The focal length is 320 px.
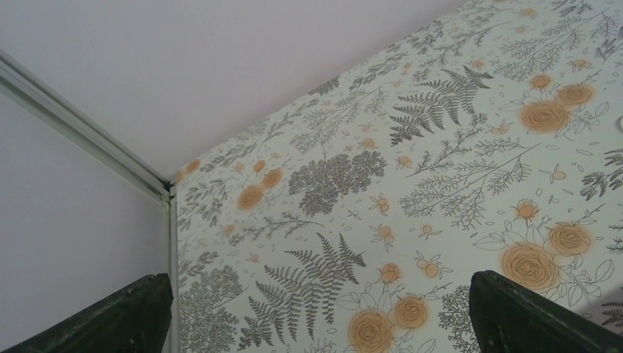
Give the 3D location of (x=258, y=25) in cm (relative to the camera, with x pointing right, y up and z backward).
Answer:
(-7.7, 21.5, -45.4)

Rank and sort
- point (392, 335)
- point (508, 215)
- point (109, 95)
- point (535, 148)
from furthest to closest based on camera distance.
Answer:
point (109, 95) > point (535, 148) > point (508, 215) > point (392, 335)

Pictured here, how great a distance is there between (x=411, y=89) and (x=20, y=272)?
19.22 inches

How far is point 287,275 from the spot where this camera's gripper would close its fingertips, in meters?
0.27

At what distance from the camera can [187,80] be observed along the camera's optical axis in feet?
1.56

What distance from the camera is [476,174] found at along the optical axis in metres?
0.33

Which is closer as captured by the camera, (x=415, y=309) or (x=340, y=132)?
(x=415, y=309)

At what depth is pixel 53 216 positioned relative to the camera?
0.36m

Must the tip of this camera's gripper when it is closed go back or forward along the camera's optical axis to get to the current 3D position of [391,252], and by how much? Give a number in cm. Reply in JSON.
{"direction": "forward", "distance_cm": 22.4}

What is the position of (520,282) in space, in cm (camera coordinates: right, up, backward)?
(17.2, -8.8, -26.0)

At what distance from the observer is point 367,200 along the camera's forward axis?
0.37 m

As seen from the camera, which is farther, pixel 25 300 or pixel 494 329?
pixel 25 300

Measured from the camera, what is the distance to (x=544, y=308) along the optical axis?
6.6 cm

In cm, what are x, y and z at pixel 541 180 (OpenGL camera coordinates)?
(21.9, -0.5, -30.1)

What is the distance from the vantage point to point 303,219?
38.6 centimetres

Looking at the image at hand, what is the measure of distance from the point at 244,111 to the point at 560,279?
46.6 cm

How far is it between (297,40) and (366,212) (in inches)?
11.47

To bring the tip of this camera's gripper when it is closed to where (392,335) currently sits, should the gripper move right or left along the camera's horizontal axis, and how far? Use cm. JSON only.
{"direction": "right", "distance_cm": 6.8}

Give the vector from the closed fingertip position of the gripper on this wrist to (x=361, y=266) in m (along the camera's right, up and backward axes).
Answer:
(0.048, -0.058, -0.227)

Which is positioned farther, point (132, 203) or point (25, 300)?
point (132, 203)

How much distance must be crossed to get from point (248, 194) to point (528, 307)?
404 millimetres

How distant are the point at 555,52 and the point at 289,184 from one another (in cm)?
36.8

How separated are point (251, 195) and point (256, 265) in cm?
10.9

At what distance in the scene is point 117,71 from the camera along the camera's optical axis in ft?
1.44

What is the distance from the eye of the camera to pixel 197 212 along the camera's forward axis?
0.47m

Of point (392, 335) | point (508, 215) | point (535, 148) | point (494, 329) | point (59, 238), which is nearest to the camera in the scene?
point (494, 329)

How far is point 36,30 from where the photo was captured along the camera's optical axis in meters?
0.38
